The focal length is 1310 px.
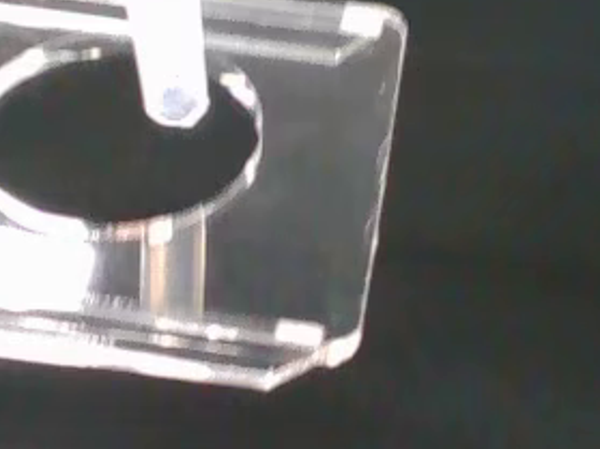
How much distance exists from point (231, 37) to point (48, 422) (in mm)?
202

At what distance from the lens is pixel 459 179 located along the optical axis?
46.8 cm

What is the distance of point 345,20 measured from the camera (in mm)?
227

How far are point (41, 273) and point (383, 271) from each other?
0.844 feet

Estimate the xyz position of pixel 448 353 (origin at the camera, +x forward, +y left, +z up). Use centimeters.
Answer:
(41.4, -4.7, -4.1)

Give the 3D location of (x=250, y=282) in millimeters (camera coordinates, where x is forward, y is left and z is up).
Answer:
(185, 7, -8)

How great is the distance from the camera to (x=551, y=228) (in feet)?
1.486

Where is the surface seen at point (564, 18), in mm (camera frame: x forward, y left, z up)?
(535, -108, 85)

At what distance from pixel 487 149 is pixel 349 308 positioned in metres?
0.307

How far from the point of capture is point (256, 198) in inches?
7.69

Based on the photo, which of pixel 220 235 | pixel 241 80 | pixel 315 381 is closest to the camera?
pixel 220 235

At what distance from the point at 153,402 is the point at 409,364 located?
8.0cm

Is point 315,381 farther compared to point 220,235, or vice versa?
point 315,381

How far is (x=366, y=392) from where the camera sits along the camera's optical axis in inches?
15.84

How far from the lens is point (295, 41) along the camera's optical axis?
222 mm

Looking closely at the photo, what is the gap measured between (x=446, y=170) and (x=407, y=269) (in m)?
0.051

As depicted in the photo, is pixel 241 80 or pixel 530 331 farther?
pixel 530 331

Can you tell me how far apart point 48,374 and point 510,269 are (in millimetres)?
155

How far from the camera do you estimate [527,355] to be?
414 millimetres

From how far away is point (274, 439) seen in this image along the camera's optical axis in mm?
390

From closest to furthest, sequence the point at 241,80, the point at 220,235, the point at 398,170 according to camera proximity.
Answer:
the point at 220,235 < the point at 241,80 < the point at 398,170

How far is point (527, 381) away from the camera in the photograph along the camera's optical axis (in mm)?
408
